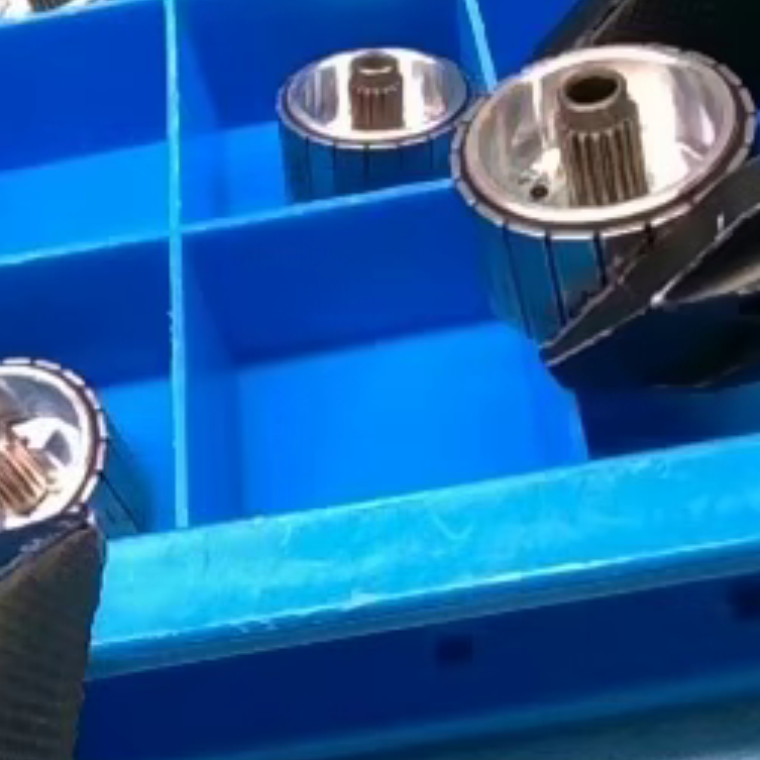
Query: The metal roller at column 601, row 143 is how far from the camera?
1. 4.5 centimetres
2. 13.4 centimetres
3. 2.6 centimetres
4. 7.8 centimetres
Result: 2
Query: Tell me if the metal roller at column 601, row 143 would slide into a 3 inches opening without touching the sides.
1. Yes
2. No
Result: 1
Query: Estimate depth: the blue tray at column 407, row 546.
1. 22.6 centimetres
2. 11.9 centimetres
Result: 2
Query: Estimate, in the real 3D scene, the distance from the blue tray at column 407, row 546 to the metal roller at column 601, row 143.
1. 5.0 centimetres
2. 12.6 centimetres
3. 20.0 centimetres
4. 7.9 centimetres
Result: 1
